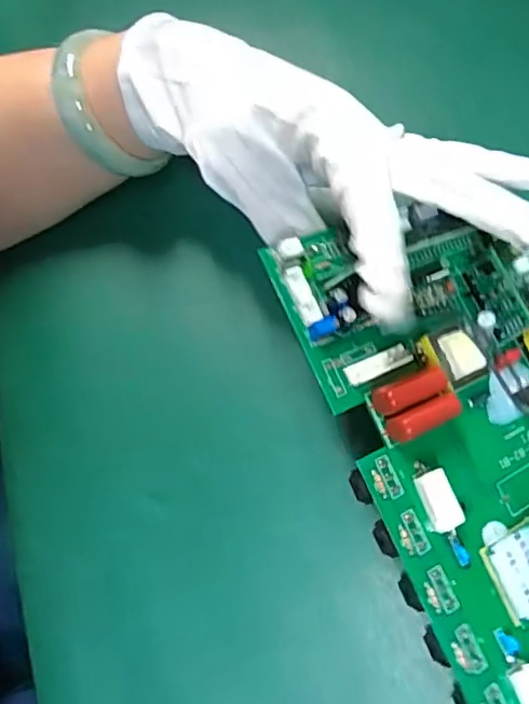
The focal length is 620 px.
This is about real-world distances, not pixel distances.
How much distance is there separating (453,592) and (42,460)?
0.22m

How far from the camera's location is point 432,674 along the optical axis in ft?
0.96

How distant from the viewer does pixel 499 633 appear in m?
0.23

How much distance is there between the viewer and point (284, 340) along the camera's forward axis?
0.34 meters

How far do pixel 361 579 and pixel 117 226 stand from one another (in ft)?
0.74

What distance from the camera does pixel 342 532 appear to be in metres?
0.32

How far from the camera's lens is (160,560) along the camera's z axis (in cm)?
34.0

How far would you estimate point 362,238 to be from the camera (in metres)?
0.22

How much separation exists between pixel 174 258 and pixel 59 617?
0.18 m

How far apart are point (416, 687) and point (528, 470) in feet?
0.38

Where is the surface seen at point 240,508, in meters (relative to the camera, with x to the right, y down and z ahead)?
(-0.007, 0.078, 0.339)

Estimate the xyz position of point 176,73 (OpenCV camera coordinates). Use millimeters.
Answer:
(-34, -119, 263)

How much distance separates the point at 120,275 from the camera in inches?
14.19

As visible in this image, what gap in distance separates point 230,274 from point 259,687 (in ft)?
0.66

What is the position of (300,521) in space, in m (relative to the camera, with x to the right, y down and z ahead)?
(0.023, 0.085, 0.331)

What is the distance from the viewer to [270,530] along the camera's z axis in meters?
0.33

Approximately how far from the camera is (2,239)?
1.189 ft
